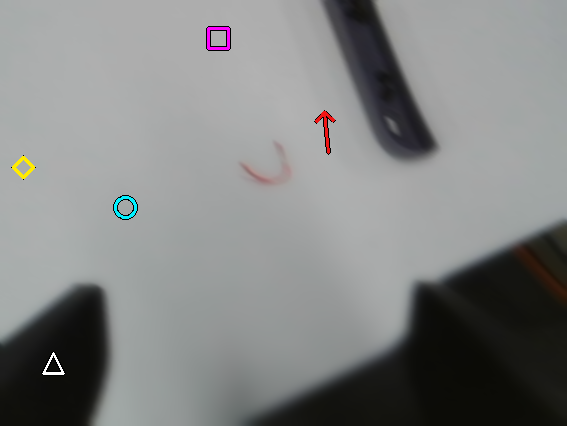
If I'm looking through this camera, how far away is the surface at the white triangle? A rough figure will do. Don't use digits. Nine centimetres
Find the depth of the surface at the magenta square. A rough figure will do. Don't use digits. Forty-one centimetres
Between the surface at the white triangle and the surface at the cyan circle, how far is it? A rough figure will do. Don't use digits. Twenty-eight centimetres
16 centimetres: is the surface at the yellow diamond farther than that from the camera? Yes
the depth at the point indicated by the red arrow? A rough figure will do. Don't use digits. Forty centimetres
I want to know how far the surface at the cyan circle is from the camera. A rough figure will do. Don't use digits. Thirty-seven centimetres
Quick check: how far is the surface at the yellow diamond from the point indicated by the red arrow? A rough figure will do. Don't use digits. Seventeen centimetres
